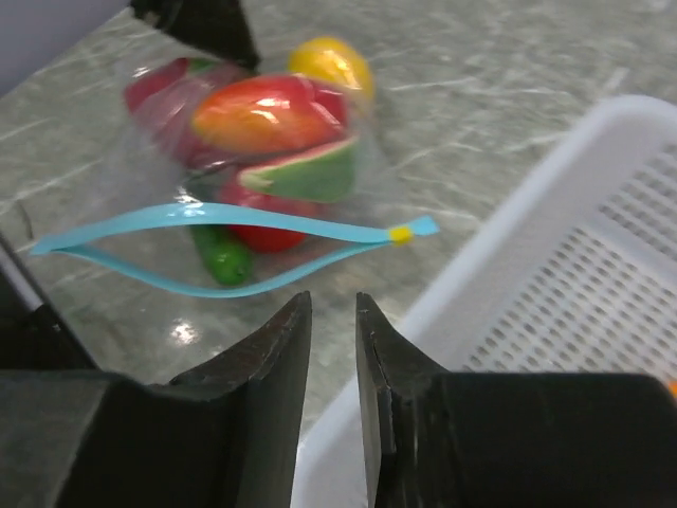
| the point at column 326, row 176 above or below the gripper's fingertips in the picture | above |
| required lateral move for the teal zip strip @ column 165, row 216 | left |
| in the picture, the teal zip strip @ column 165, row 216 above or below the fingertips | above |
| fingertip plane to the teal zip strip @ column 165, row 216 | 2.9 in |
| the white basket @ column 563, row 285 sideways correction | right by 7.1 in |
